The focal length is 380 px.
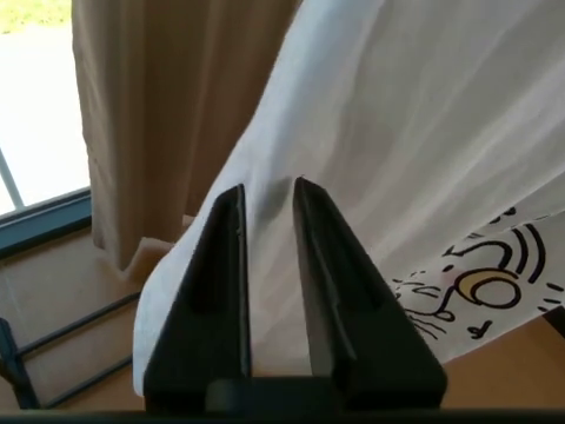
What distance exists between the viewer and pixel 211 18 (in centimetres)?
65.2

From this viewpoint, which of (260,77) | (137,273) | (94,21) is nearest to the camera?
(94,21)

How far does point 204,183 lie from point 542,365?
4.763 feet

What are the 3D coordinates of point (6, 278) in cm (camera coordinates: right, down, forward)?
(-83.6, 20.2, 106.7)

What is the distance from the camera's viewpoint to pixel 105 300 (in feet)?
3.688

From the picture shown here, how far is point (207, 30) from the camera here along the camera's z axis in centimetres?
67.0

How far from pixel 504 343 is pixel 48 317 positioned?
1618mm

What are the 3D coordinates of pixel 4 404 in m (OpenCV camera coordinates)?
(-0.706, 0.490, 0.889)

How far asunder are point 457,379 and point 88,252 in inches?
52.15

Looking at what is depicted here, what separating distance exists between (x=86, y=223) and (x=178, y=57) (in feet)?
2.550

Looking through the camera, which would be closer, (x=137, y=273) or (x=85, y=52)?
(x=85, y=52)

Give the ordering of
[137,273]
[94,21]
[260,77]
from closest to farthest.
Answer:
[94,21]
[260,77]
[137,273]

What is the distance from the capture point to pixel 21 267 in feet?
3.606

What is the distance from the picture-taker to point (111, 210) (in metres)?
0.907

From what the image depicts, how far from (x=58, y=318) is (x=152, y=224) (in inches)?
15.26

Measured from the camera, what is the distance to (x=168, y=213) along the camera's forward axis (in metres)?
1.157

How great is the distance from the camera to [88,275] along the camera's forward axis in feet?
3.779

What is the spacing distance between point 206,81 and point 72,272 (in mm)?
772

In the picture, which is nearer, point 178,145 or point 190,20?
point 190,20

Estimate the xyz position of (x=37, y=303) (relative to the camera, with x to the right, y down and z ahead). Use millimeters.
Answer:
(-728, 271, 1055)

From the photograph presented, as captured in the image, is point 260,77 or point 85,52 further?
point 260,77

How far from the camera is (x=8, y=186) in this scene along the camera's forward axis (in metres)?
1.114

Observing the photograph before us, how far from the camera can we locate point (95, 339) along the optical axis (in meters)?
1.056
